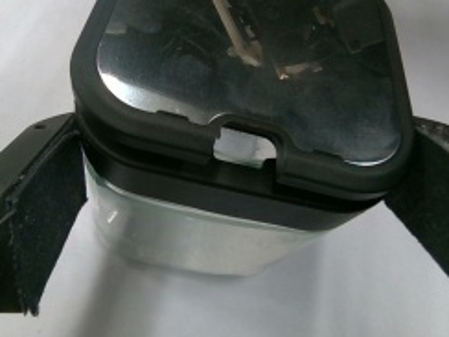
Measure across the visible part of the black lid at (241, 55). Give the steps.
Real size ≈ 6.9 cm
Edge pixels: (90, 18), (408, 96)
Size in pixels = √((408 − 90)² + (96 − 18)²) = 327 px
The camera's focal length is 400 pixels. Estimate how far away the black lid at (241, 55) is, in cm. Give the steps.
Depth = focal length × real size ÷ size in pixels = 400 × 6.9 ÷ 327 = 8.4 cm
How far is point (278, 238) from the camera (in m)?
0.093
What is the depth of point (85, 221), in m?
0.149
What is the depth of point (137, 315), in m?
0.138
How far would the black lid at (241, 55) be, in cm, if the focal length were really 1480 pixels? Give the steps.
Depth = focal length × real size ÷ size in pixels = 1480 × 6.9 ÷ 327 = 31.2 cm
